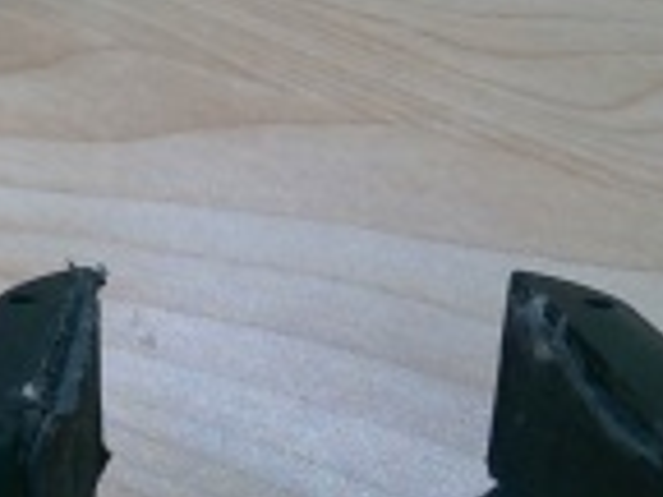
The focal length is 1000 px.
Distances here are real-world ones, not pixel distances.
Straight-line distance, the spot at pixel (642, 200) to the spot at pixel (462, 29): 2 inches.
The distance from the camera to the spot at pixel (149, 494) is 5 inches.
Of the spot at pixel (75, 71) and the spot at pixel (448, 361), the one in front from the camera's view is the spot at pixel (448, 361).
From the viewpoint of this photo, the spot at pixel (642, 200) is 6 inches away.
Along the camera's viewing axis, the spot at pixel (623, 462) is 3 inches out.
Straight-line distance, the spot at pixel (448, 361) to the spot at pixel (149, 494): 2 inches.
